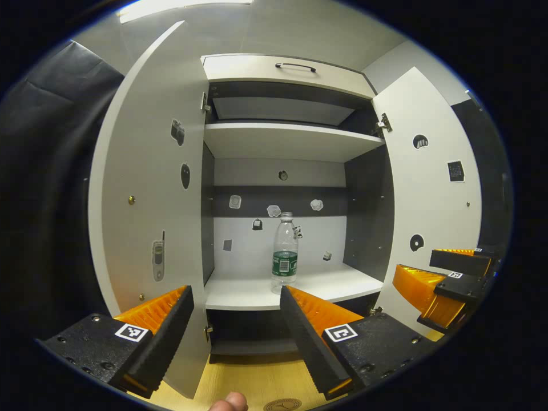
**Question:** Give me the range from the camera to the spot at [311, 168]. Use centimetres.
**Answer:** 65.1

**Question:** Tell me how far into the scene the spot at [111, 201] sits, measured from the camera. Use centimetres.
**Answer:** 8.2

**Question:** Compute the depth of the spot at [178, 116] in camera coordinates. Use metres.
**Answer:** 0.193

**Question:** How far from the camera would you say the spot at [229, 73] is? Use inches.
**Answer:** 13.3

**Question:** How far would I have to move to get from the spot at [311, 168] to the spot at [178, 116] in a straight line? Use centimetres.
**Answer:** 52.8

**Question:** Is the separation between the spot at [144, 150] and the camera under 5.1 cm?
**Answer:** no

